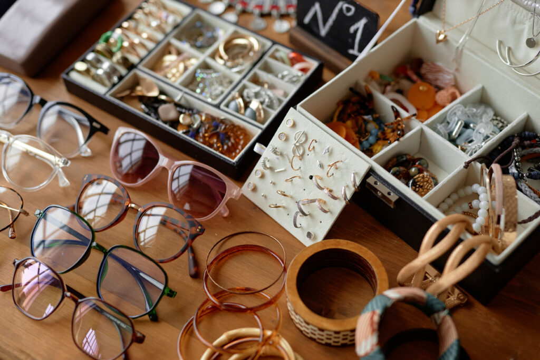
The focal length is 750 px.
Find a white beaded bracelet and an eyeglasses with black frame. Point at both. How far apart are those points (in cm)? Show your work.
White beaded bracelet: at (465, 205), depth ≈ 70.1 cm
Eyeglasses with black frame: at (115, 265), depth ≈ 69.3 cm
Offset in the image plane ≈ 33.1 cm
Depth offset = 70.1 − 69.3 = 0.8 cm
Distance = √(offset in the image plane² + depth offset²) = √(33.1² + 0.8²) = 33.1 cm
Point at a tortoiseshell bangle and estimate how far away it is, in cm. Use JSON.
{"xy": [243, 289], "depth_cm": 68.0}
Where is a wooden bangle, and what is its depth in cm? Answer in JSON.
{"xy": [324, 261], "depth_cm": 67.2}
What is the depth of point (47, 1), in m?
0.86
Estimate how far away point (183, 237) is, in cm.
70.9
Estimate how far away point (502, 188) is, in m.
0.62
